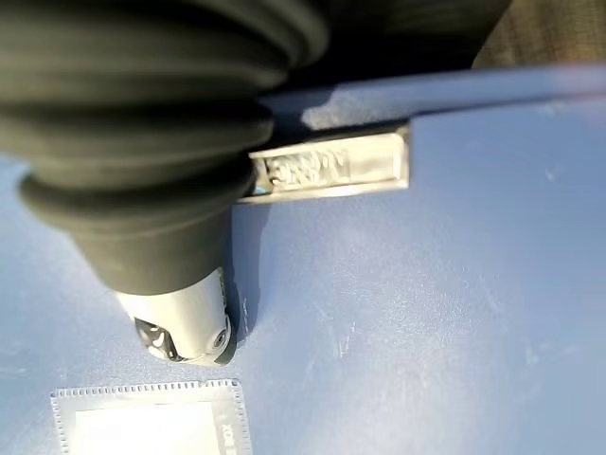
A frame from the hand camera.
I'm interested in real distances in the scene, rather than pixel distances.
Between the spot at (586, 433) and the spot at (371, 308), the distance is 9.4 centimetres.
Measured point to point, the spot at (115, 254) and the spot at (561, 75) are 14.0 centimetres apart.
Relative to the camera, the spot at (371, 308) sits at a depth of 10.7 centimetres.
